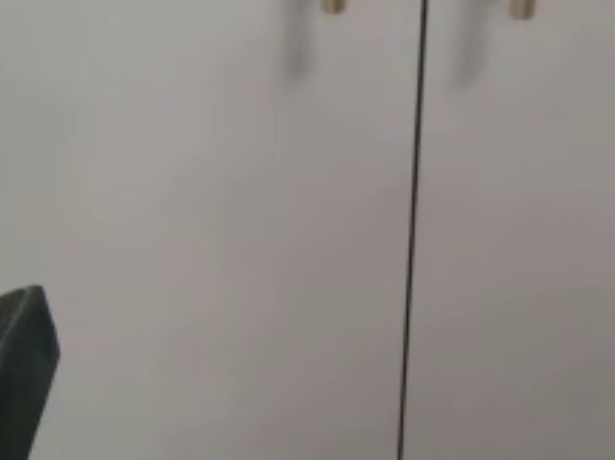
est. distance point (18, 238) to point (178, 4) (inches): 6.7
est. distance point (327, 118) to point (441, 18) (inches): 2.9
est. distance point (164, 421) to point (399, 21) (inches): 12.2
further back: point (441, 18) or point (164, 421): point (164, 421)
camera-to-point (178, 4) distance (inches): 17.3
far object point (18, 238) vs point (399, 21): point (18, 238)
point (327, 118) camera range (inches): 18.5
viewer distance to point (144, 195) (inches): 19.8
